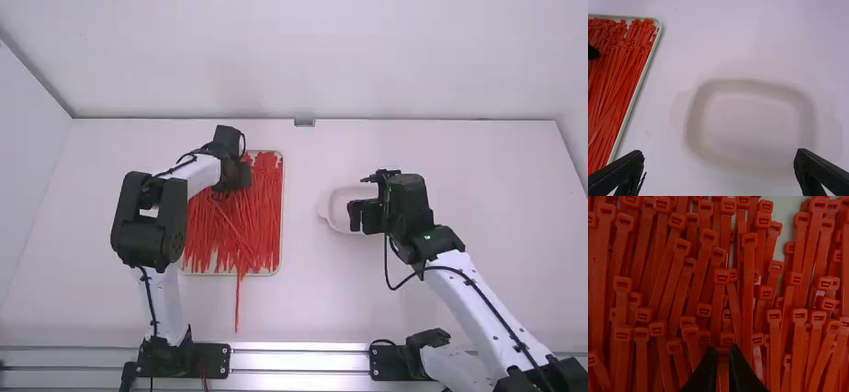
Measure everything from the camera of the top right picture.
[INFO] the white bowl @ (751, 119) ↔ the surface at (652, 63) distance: 22.9 centimetres.
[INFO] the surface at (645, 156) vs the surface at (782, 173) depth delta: 4.2 centimetres.
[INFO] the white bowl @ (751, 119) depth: 26.2 centimetres.
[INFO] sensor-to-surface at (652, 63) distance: 33.1 centimetres.
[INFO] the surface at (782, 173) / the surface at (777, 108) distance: 9.7 centimetres.
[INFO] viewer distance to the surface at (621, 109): 29.5 centimetres.
